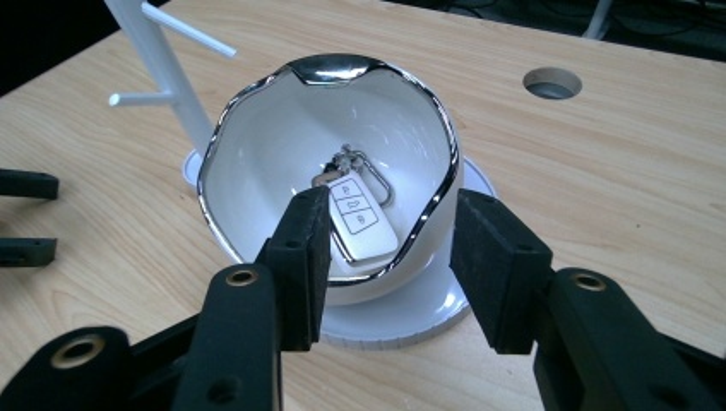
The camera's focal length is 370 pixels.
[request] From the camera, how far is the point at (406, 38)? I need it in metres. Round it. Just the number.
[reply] 0.41
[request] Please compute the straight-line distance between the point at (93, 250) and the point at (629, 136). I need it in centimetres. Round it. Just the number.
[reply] 42
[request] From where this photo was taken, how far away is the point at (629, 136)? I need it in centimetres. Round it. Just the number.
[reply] 29
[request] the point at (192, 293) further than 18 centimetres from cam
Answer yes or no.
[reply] yes
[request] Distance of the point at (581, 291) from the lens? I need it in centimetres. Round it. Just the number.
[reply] 7
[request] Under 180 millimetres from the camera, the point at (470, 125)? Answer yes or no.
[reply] no
